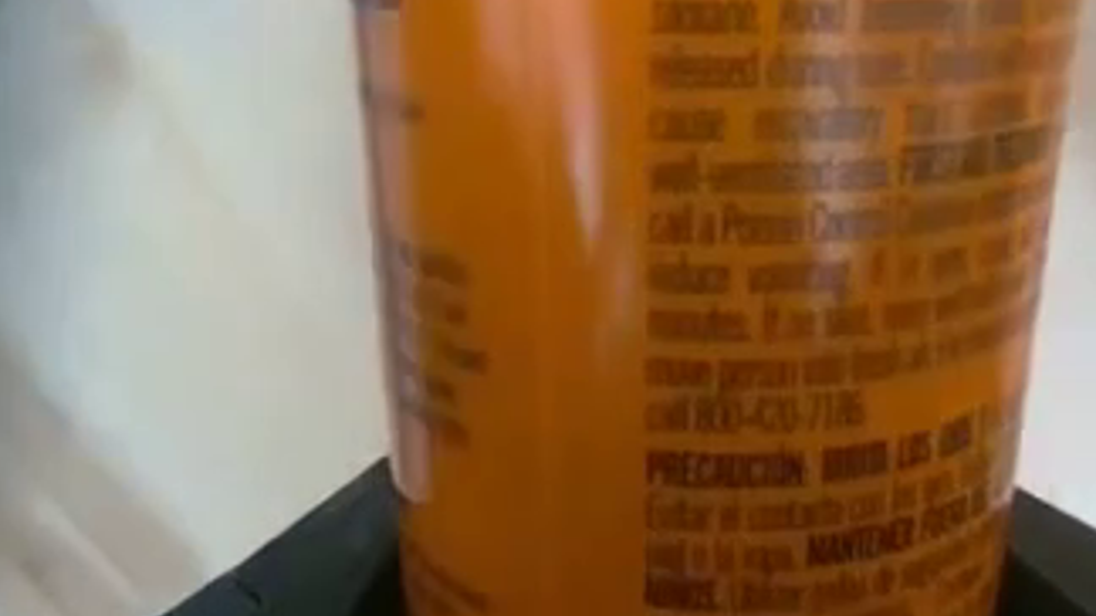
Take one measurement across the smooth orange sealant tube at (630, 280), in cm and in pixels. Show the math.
Actual span ≈ 4.1 cm
Endpoints: (377, 280), (1040, 280)
Span in the image = 1040 - 377 = 663 px
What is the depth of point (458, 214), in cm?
6.1
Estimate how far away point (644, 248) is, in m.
0.06
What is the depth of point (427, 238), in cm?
6.3
